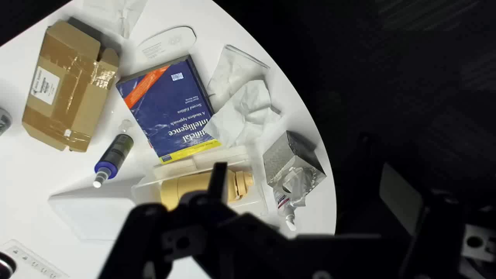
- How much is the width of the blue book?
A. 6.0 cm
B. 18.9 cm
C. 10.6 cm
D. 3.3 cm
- B. 18.9 cm
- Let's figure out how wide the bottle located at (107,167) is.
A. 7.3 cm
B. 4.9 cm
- B. 4.9 cm
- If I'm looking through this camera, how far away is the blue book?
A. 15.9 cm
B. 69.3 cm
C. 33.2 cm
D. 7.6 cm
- B. 69.3 cm
